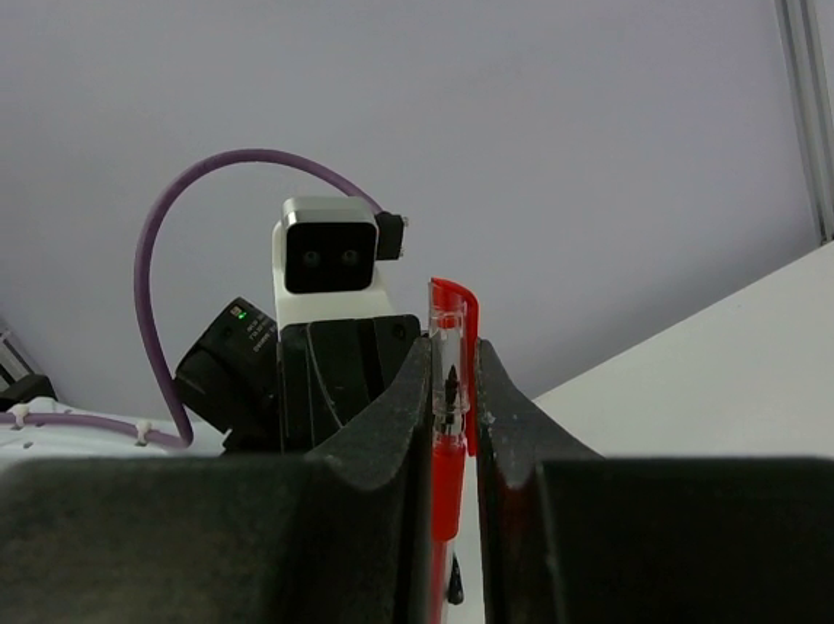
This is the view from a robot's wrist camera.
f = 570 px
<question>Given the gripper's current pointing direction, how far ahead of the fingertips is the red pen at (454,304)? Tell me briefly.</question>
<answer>The approach depth from the fingertips to the red pen at (454,304) is about 0.7 centimeters.</answer>
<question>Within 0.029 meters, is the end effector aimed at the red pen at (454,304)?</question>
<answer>yep</answer>
